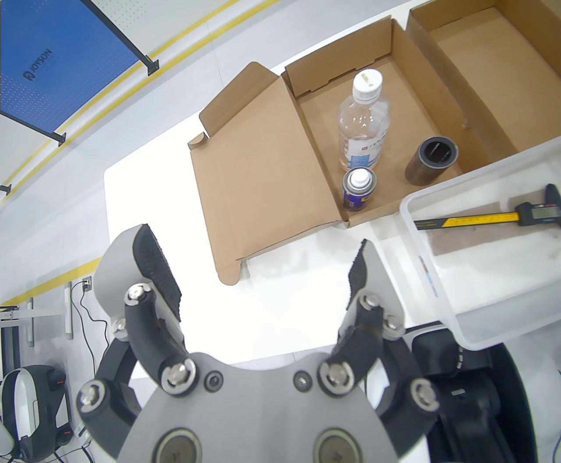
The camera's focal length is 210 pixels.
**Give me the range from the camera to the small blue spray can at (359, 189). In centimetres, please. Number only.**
28.4

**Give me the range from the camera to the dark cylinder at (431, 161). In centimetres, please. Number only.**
30.6

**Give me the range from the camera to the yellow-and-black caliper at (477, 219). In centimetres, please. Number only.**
30.5

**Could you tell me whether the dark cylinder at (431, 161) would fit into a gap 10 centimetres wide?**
Yep

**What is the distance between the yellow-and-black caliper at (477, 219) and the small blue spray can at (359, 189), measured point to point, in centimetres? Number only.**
20.5

